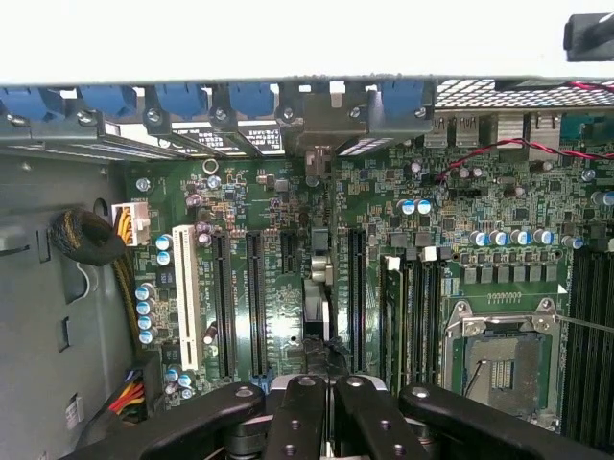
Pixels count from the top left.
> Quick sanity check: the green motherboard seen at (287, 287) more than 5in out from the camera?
yes
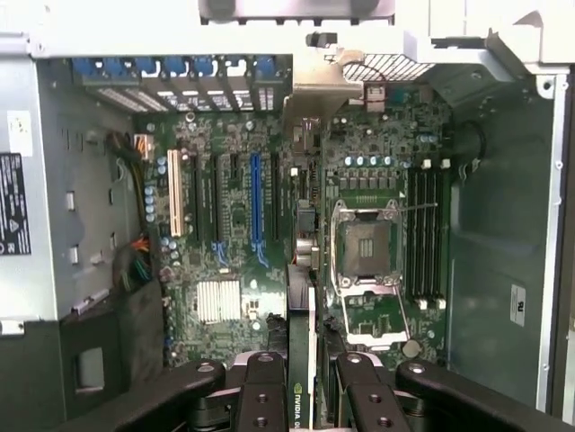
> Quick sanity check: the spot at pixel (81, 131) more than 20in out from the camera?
no
